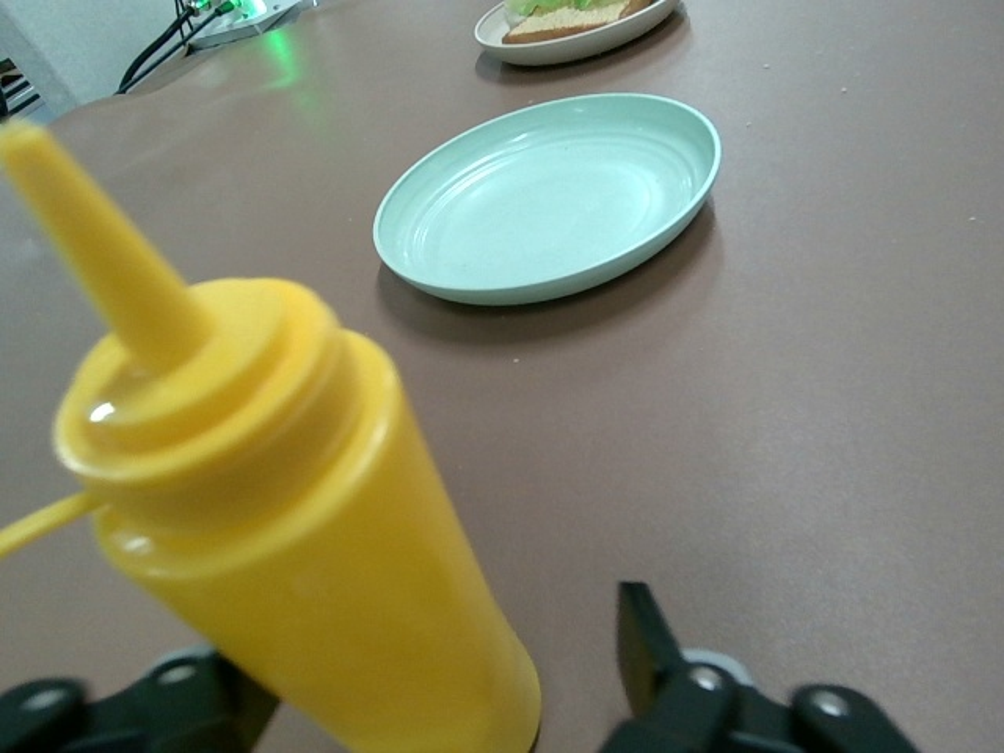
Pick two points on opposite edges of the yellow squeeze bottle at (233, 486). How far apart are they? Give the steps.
Real size ≈ 4.4 cm
Edge pixels: (157, 597), (343, 329)
Apparent size = √((343 − 157)² + (597 − 329)²) = 326 px
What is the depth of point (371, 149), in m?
0.51
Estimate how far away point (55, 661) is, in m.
0.24
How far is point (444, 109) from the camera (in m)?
0.53
